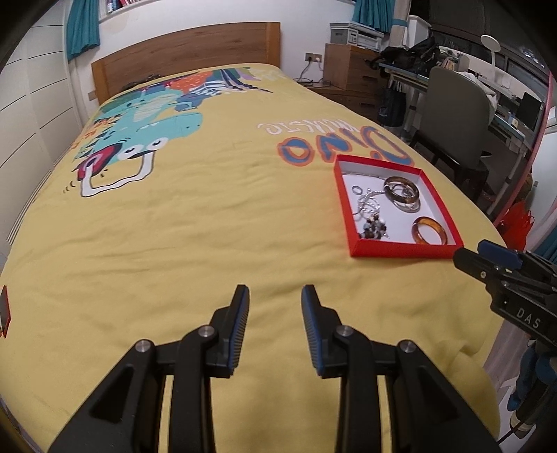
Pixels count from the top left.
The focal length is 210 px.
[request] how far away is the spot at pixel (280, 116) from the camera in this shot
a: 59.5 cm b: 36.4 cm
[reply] a
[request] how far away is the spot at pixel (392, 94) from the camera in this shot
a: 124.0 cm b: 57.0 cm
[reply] a
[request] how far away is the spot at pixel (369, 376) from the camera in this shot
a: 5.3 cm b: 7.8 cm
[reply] a
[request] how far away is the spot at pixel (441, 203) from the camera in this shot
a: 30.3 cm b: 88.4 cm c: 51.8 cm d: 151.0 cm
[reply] a
